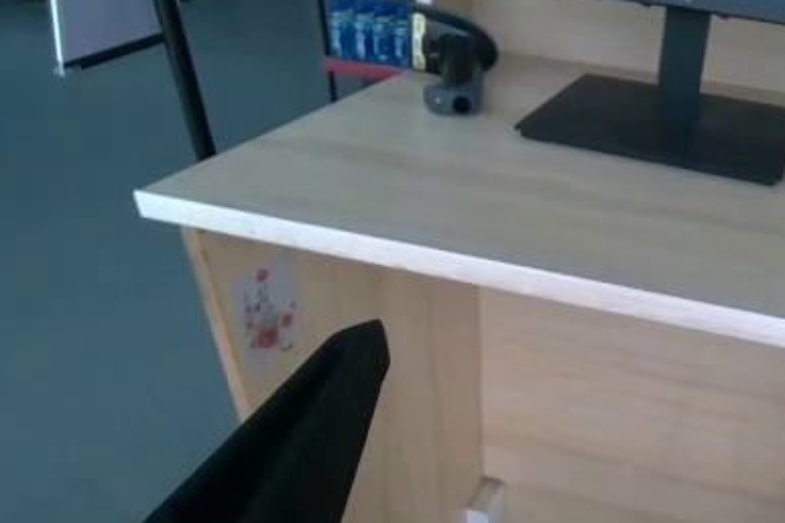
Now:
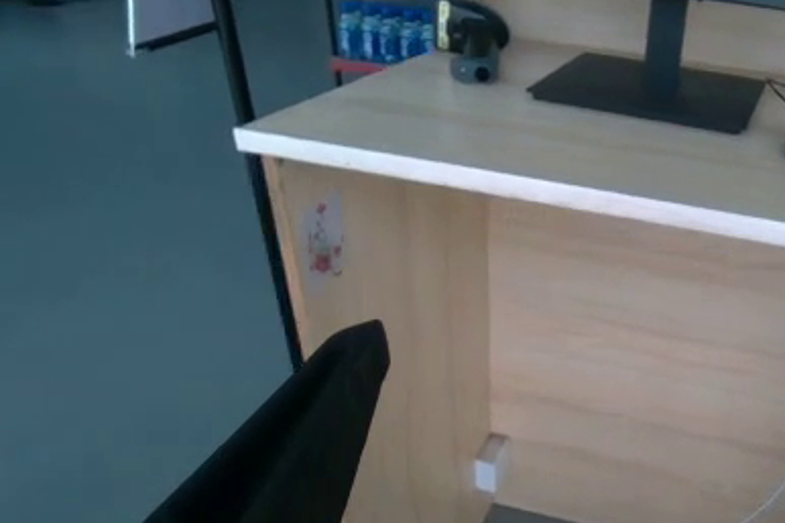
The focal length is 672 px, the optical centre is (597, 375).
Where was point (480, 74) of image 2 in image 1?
[459, 105]
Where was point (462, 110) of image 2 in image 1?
[436, 154]
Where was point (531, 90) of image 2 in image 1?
[520, 127]
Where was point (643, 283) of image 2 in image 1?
[653, 326]
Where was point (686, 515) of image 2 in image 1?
out of view
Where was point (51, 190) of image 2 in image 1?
[29, 192]
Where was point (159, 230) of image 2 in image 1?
[141, 237]
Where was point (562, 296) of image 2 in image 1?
[562, 337]
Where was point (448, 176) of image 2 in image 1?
[407, 258]
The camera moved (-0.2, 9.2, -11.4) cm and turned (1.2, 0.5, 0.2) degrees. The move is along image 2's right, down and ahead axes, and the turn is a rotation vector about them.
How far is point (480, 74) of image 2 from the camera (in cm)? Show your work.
Match in image 1: (459, 105)
Lens distortion: small
Corrected for the turn = (459, 105) rotated by (-1.2, -0.5, -0.2) degrees = (453, 121)
Disparity in y = 121 − 74 = 47 px
Pixels from centre = 121 − 375 = -254 px
Depth = (focal length × move down − pixels from centre × move ahead) / disparity = (672 × 9.2 − (-254) × (-11.4)) / 47 = (6182.4 − 2895.6) / 47 = 3286.8 / 47 = 69.9 cm
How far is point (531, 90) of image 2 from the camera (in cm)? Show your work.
Match in image 1: (520, 127)
Lens distortion: small
Corrected for the turn = (520, 127) rotated by (-1.2, -0.5, -0.2) degrees = (514, 143)
Disparity in y = 143 − 90 = 53 px
Pixels from centre = 143 − 375 = -232 px
Depth = (focal length × move down − pixels from centre × move ahead) / disparity = (672 × 9.2 − (-232) × (-11.4)) / 53 = (6182.4 − 2644.8) / 53 = 3537.6 / 53 = 66.7 cm
